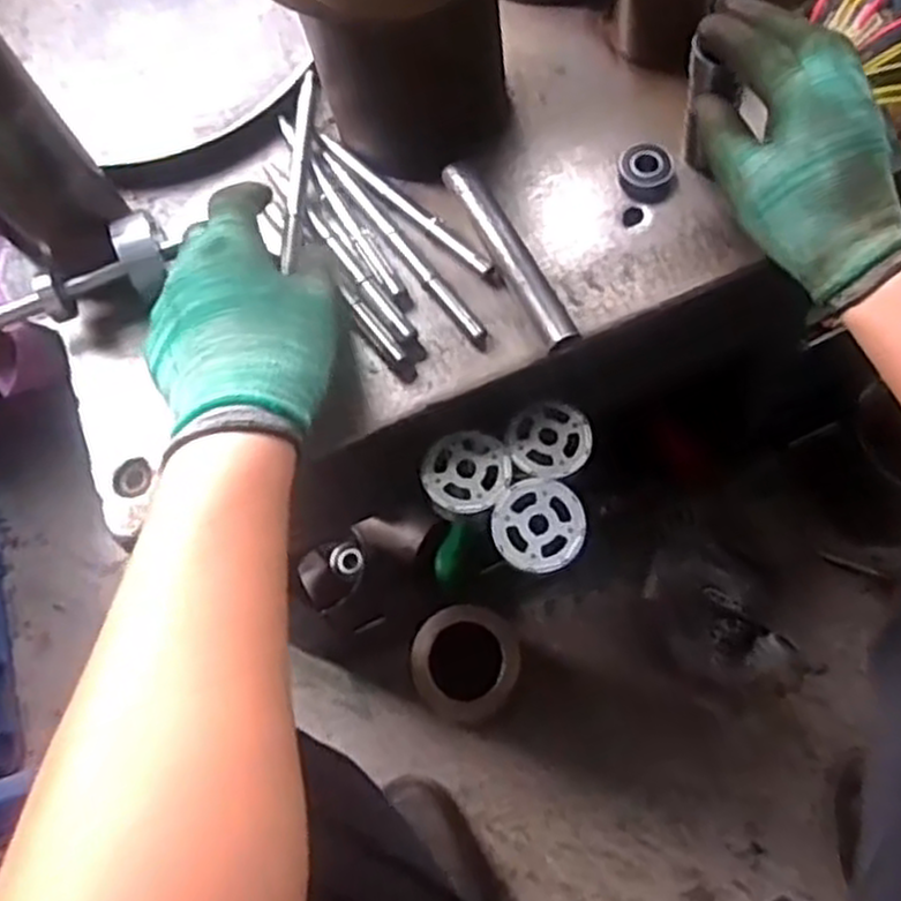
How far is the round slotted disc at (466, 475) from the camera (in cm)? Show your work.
Opposite edges: (419, 475), (513, 475)
Actual size ≈ 5.4 cm
Apparent size = 513 − 419 = 94 px
Focal length ≈ 880 px
Distance from the camera = focal length × actual size / apparent size = 880 × 5.4 / 94 = 50.6 cm
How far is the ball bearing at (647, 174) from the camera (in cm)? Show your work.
Opposite edges: (647, 143), (647, 205)
Actual size ≈ 3.8 cm
Apparent size = 205 − 143 = 62 px
Distance from the camera = focal length × actual size / apparent size = 880 × 3.8 / 62 = 53.9 cm
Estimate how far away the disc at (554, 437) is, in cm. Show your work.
Opposite edges: (504, 440), (593, 440)
Actual size ≈ 5.3 cm
Apparent size = 593 − 504 = 89 px
Distance from the camera = focal length × actual size / apparent size = 880 × 5.3 / 89 = 52.4 cm
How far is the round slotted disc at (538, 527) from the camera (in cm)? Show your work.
Opposite edges: (538, 478), (538, 576)
Actual size ≈ 5.6 cm
Apparent size = 576 − 478 = 98 px
Distance from the camera = focal length × actual size / apparent size = 880 × 5.6 / 98 = 50.3 cm
